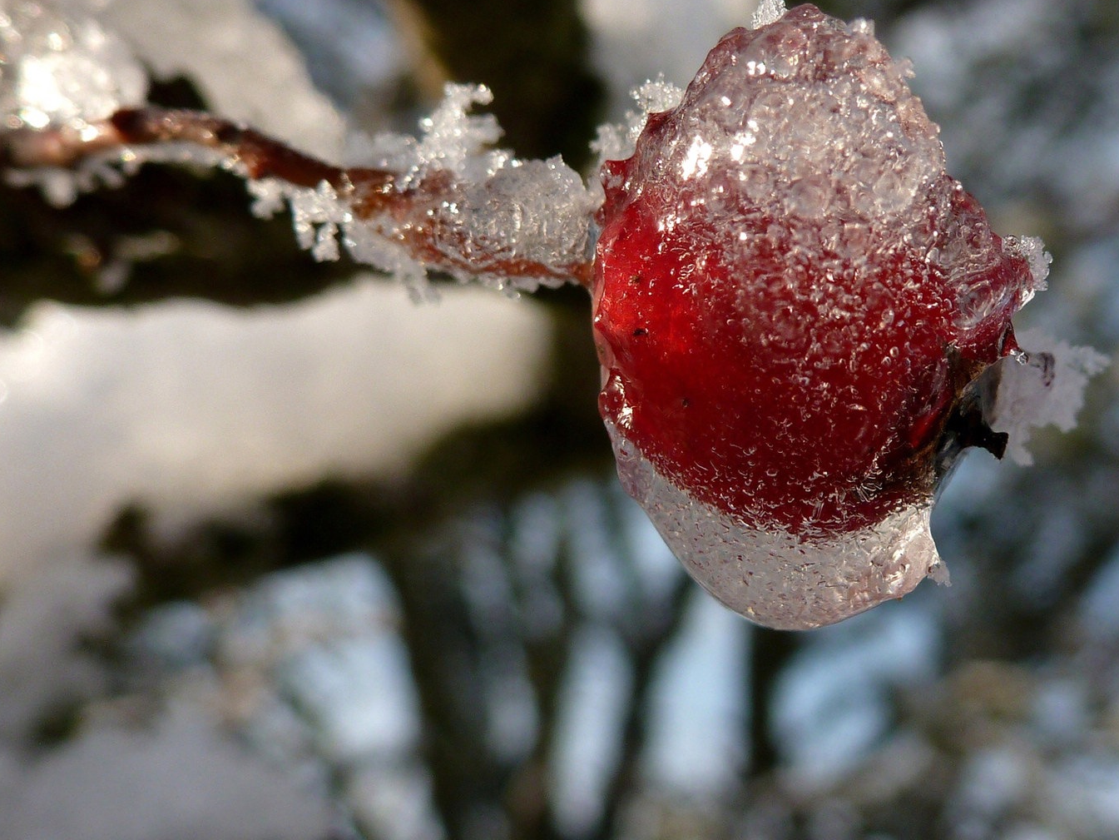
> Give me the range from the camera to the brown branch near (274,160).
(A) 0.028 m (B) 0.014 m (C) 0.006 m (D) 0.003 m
(A)
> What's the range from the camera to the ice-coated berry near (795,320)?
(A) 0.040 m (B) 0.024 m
(B)
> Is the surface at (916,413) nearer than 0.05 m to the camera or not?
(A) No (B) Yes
(B)
